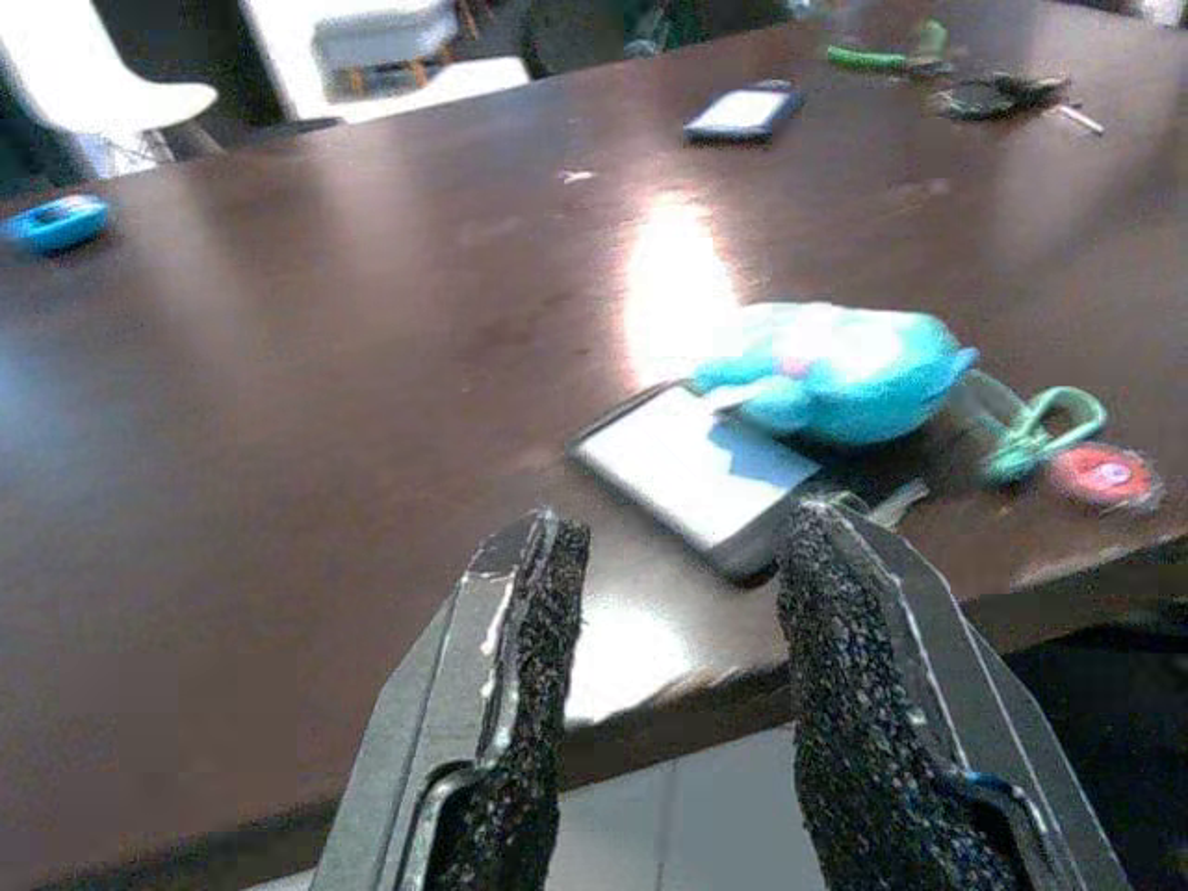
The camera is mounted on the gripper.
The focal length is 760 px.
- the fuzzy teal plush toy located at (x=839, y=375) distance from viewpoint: 26.6 cm
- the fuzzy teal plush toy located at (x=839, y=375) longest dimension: 9.3 cm
